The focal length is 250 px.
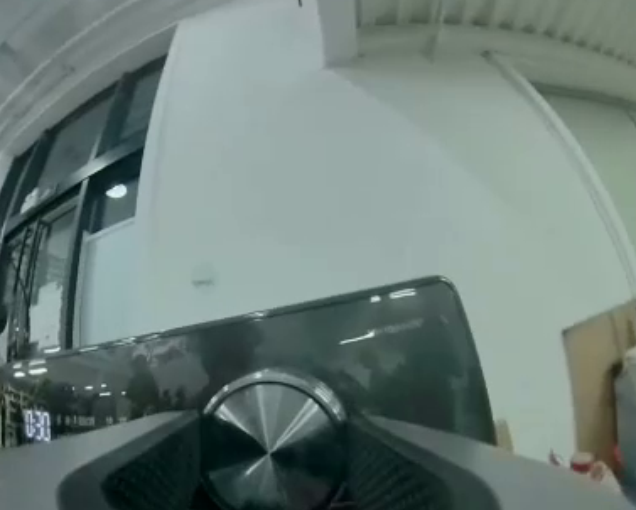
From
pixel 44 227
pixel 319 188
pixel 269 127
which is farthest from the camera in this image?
pixel 44 227

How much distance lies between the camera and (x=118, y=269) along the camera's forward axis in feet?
4.52

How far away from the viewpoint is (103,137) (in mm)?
1904

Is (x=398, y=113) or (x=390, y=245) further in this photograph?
(x=398, y=113)

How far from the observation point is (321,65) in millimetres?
1391

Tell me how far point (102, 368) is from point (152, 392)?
3.6cm

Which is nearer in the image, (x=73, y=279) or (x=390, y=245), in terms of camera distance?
(x=390, y=245)

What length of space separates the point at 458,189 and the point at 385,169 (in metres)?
0.31

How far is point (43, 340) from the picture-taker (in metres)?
1.20

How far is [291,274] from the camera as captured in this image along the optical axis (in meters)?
0.92

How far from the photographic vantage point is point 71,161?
2.04 meters

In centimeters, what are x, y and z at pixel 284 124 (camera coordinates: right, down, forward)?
(-15.2, -65.2, 121.6)

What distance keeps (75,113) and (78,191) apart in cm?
212.9

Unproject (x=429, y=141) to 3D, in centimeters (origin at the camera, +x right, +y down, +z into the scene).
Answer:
(50.6, -51.7, 110.9)

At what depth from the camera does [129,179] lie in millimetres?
1768

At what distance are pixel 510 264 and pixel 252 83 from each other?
160.5cm

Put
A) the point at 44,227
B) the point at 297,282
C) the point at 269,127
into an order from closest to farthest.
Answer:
the point at 297,282 < the point at 269,127 < the point at 44,227

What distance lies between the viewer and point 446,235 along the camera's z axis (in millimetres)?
935

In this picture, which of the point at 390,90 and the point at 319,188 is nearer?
the point at 319,188

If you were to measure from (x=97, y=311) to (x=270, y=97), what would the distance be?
172.0cm

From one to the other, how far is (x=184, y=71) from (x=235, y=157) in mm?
1203

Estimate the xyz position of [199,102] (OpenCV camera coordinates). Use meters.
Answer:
(-0.696, -0.979, 1.397)

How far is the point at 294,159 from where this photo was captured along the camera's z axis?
1.12 meters
